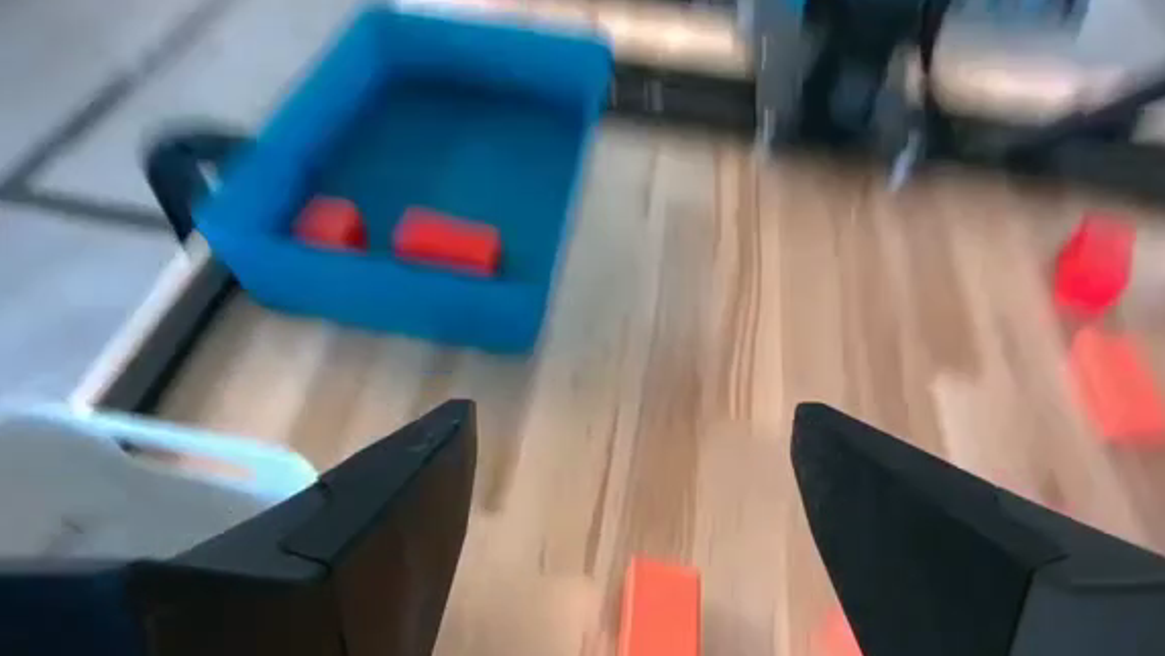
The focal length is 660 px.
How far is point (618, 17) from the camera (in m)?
0.62
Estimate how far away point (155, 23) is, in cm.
214.7
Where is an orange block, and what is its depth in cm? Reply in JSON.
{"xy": [660, 589], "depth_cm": 26.5}
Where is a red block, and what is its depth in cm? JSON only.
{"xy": [445, 241], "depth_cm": 39.1}
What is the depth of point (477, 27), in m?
0.49
